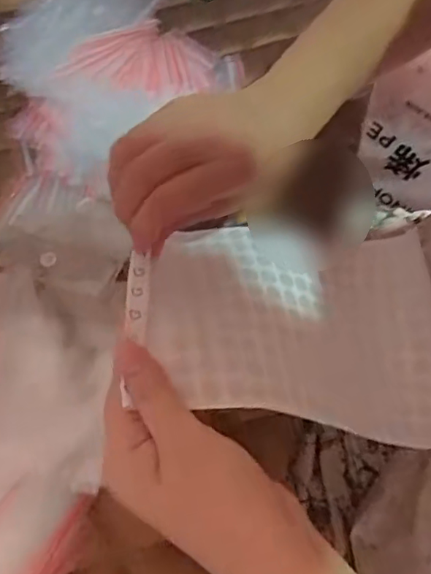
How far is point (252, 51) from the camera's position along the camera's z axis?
17.36 inches

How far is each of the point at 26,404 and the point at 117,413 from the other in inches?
3.38

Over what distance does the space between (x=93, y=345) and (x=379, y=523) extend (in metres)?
0.222

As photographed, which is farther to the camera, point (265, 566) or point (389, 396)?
point (389, 396)

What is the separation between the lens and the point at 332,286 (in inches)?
13.25

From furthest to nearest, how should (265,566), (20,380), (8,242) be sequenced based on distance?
(8,242), (20,380), (265,566)

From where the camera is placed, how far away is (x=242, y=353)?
26.6cm

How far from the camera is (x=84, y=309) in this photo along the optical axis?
0.327 meters

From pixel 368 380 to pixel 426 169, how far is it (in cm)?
49.2

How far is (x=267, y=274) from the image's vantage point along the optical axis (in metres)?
0.310

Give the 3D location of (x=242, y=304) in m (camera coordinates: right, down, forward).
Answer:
(0.014, 0.009, 0.287)

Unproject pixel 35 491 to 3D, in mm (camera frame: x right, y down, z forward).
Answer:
(-91, 101, 271)

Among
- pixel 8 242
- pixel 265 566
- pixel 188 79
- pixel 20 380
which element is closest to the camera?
pixel 265 566

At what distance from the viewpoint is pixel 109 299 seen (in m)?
0.331

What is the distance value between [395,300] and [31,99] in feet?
0.944

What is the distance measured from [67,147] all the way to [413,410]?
279mm

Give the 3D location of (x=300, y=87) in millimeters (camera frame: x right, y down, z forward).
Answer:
(47, -112, 294)

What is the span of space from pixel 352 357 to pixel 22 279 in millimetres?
205

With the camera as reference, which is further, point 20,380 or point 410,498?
point 410,498

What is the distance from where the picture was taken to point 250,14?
0.460 metres

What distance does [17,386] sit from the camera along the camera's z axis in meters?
0.296

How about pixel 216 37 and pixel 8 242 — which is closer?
pixel 8 242

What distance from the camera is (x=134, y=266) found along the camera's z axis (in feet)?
0.878
